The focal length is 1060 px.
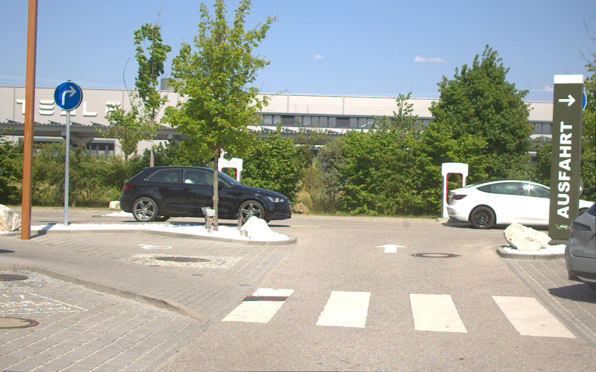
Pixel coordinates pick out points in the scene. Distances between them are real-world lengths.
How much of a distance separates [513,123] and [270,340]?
94.2 feet

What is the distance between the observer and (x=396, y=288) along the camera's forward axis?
13932mm

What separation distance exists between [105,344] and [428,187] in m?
26.5

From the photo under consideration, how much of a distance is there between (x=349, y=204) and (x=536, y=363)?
28.7 m

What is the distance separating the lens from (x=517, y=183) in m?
30.1

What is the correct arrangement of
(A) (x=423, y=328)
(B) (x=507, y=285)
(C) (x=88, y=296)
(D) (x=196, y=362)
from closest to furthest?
(D) (x=196, y=362)
(A) (x=423, y=328)
(C) (x=88, y=296)
(B) (x=507, y=285)

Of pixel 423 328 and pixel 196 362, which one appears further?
pixel 423 328

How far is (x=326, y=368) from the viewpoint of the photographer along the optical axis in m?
8.28

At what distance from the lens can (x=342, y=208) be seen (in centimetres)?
3574

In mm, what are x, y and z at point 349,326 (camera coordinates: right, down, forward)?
(535, 1435, 10621)

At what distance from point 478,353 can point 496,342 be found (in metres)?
0.53

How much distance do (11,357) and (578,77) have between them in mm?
13058

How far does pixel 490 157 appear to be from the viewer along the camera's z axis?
34.4 m

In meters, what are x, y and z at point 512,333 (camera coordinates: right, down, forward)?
(2.08, 1.44, 10.18)

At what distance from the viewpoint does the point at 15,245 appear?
697 inches

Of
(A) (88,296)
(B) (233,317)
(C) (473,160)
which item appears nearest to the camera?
(B) (233,317)

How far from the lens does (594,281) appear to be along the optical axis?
12.2m

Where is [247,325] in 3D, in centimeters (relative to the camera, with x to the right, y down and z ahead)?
(-49, 144, 1074)

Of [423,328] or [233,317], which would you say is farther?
[233,317]

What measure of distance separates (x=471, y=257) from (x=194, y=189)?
32.7 ft

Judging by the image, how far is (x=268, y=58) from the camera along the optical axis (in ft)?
69.8

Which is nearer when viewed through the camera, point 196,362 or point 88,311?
point 196,362

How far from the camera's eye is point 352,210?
35686mm
